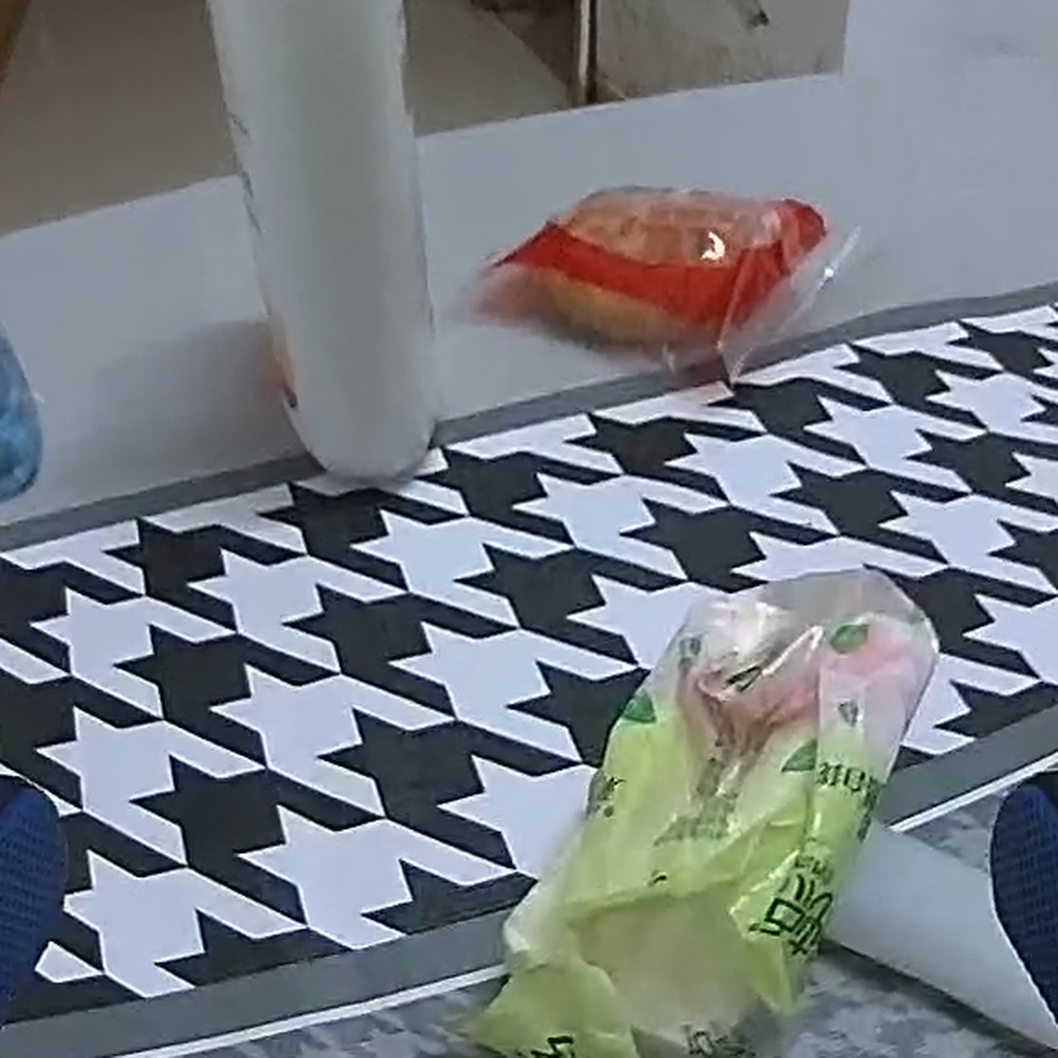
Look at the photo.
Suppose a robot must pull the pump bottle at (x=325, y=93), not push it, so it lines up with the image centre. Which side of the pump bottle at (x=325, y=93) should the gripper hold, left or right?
right
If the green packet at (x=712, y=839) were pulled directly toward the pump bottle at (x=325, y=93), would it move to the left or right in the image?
left
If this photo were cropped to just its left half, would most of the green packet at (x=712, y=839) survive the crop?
no
